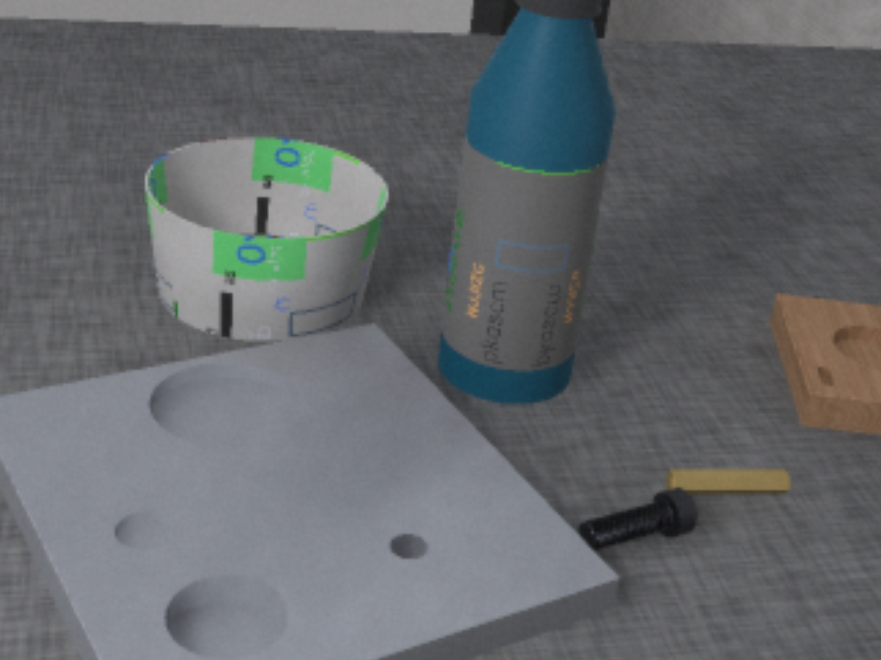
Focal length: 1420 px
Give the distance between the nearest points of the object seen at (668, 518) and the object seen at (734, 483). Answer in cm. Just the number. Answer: 1.1
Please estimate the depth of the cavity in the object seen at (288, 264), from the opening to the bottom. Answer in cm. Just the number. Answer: 4.4
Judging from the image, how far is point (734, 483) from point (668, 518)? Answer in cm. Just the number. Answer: 4.1
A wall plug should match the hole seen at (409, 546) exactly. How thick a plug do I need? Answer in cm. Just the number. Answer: 1.2
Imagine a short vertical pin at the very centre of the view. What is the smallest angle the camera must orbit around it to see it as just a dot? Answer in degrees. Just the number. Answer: 60
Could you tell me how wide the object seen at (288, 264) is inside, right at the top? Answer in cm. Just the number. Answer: 9.4
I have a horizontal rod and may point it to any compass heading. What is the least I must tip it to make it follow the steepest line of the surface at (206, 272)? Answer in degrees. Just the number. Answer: 82
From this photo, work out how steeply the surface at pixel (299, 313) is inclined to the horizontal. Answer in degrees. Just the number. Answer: 82
